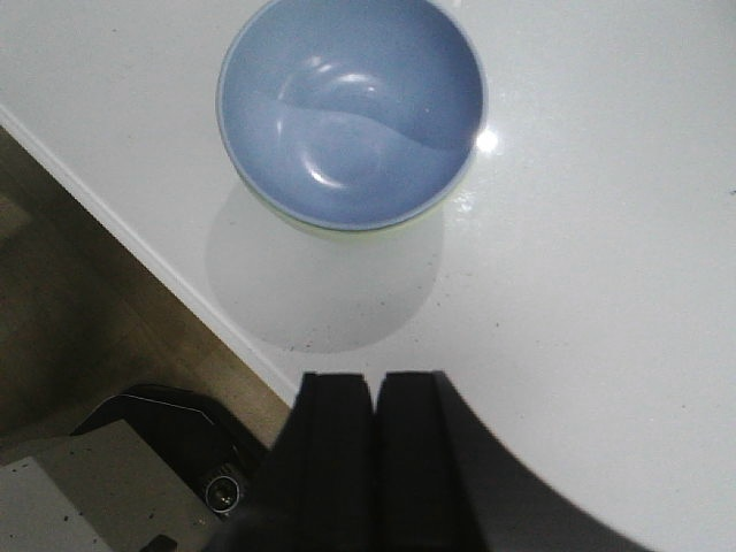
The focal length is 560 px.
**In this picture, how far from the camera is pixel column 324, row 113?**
About 34.0 centimetres from the camera.

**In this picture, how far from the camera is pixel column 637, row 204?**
About 34.5 centimetres from the camera.

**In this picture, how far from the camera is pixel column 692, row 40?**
About 38.5 centimetres from the camera.

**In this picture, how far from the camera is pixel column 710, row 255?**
About 33.3 centimetres from the camera.

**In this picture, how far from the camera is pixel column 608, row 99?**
About 37.0 centimetres from the camera.

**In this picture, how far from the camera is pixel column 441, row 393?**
About 10.4 centimetres from the camera.

